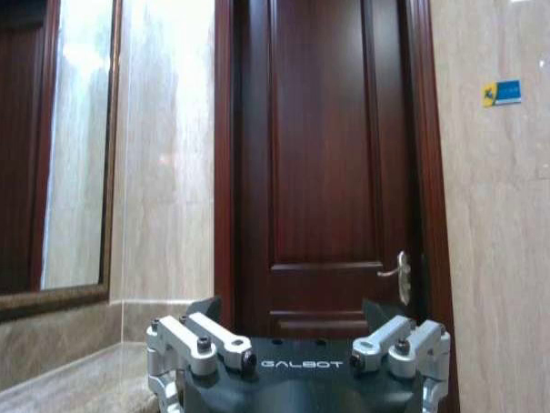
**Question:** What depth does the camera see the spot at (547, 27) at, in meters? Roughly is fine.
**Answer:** 1.02 m

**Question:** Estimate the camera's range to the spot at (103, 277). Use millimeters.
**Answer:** 1015 mm

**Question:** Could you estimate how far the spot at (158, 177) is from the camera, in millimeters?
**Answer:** 1179 mm

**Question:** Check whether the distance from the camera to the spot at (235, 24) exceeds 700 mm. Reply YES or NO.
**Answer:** YES

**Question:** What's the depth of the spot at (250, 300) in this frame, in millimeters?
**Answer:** 1169 mm

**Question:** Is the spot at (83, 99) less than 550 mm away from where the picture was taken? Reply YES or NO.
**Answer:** NO

